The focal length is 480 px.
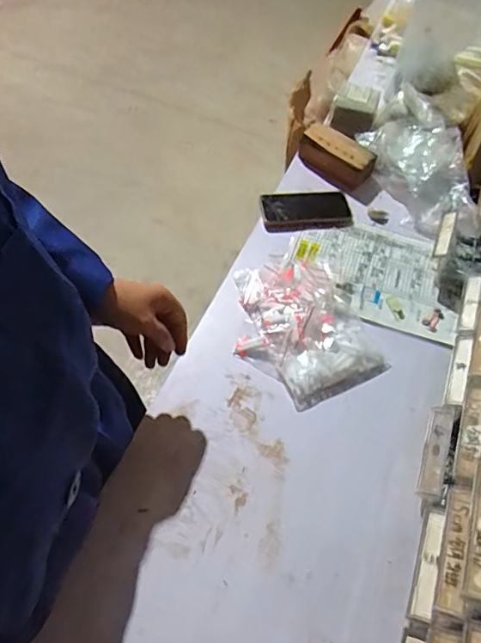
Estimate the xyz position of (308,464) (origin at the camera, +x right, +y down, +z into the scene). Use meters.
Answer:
(0.088, 0.184, 0.610)

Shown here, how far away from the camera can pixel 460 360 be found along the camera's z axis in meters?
0.64

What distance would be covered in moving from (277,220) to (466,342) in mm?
375

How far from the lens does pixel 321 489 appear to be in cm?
59.4

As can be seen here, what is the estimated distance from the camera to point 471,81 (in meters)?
1.12

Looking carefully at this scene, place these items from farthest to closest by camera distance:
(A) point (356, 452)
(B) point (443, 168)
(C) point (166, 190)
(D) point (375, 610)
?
(C) point (166, 190)
(B) point (443, 168)
(A) point (356, 452)
(D) point (375, 610)

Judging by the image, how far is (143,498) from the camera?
1.880ft

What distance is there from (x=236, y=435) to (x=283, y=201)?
0.43 meters

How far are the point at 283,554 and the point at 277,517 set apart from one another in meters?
0.04

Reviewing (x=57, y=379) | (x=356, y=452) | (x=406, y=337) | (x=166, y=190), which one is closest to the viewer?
(x=57, y=379)

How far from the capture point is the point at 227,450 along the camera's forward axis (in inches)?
24.32

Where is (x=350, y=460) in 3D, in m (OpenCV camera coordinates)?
(0.143, 0.180, 0.614)

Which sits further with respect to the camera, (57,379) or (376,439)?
(376,439)

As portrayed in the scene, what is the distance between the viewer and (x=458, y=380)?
0.62 meters

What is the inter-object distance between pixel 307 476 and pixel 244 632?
7.26 inches

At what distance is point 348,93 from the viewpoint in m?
0.97

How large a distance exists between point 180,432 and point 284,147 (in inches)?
62.89

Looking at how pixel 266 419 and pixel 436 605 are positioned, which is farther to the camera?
pixel 266 419

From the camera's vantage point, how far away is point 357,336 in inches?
27.71

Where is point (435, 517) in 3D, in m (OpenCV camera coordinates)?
(0.215, 0.216, 0.518)

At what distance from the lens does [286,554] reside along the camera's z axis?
1.793 feet

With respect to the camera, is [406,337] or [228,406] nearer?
[228,406]

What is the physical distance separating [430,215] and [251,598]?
669 mm
